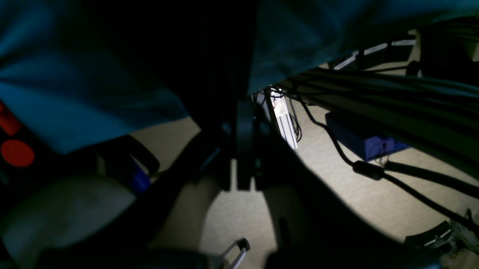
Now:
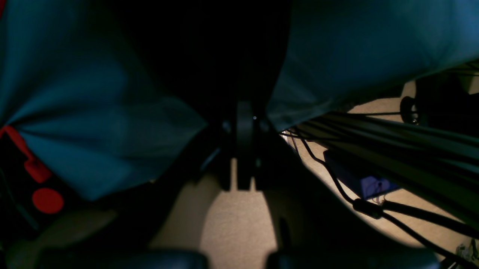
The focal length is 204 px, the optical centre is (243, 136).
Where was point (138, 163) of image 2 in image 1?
[116, 113]
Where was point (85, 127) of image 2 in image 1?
[48, 69]
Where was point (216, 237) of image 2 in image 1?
[214, 203]
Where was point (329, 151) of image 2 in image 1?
[331, 113]
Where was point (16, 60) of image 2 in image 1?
out of view
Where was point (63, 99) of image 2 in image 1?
[17, 33]
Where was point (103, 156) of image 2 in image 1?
[74, 105]
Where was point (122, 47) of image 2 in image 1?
out of view
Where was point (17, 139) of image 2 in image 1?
out of view
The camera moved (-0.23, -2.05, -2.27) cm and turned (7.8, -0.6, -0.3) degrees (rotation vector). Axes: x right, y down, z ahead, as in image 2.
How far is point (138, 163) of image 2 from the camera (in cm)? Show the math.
Same point in image 1: (116, 113)
Lens distortion: small
With the camera's turn undone = (116, 113) rotated by (-7.8, 0.6, 0.3) degrees = (120, 140)
Disparity in y = 140 - 163 = -23 px
Pixels from centre = 140 - 136 = 4 px
Depth = (focal length × move down - pixels from centre × move ahead) / disparity = (204 × (-2.05) - 4 × (-2.27)) / (-23) = (-418.2 - (-9.08)) / (-23) = -409.12 / (-23) = 17.8 cm
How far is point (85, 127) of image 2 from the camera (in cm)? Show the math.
Same point in image 1: (48, 69)
Lens distortion: small
With the camera's turn undone = (48, 69) rotated by (-7.8, 0.6, 0.3) degrees = (59, 98)
Disparity in y = 98 - 127 = -29 px
Pixels from centre = 98 - 136 = -38 px
Depth = (focal length × move down - pixels from centre × move ahead) / disparity = (204 × (-2.05) - (-38) × (-2.27)) / (-29) = (-418.2 - 86.26) / (-29) = -504.46 / (-29) = 17.4 cm
